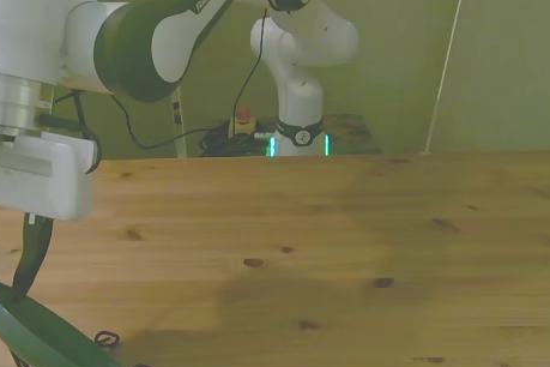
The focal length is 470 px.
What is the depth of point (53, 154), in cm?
43.4
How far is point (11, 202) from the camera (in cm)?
44.9
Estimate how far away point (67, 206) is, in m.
0.43
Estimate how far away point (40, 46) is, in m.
0.43
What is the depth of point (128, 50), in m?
0.43
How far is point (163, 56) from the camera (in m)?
0.45
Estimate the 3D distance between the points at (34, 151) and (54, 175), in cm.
3.1
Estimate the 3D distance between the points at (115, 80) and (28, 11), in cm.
9.5
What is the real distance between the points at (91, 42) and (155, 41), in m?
0.07
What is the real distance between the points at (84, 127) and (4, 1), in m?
0.13
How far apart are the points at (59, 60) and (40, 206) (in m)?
0.15
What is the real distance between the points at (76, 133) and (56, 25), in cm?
10.4
